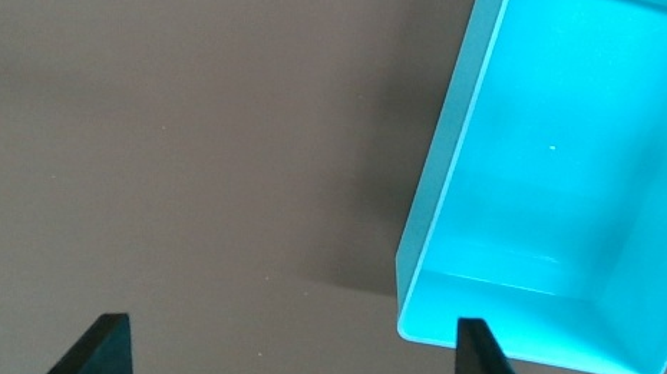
distance from fingertips to the turquoise rectangular plastic bin near (610, 136) ... 44 cm
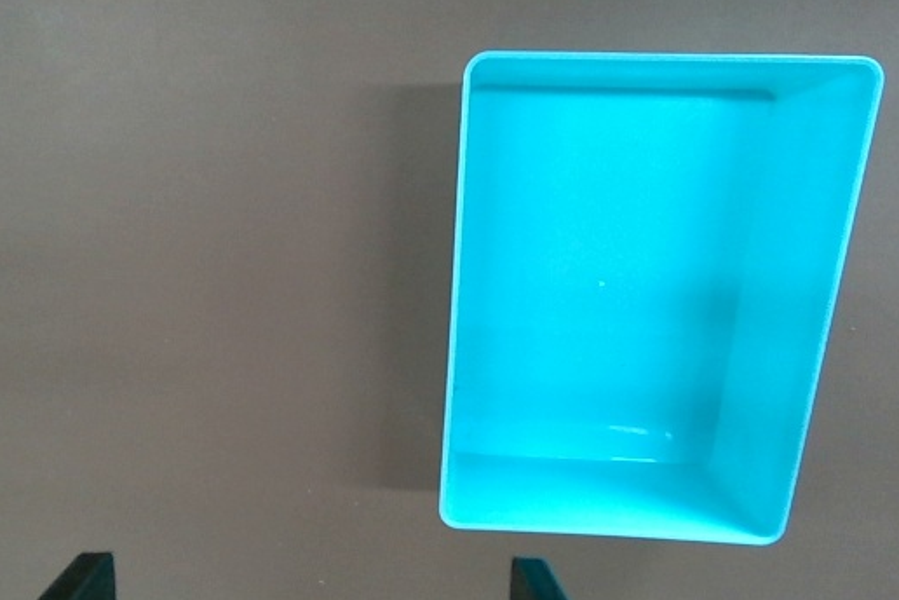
distance from fingertips to the turquoise rectangular plastic bin near (655, 218) ... 44 cm
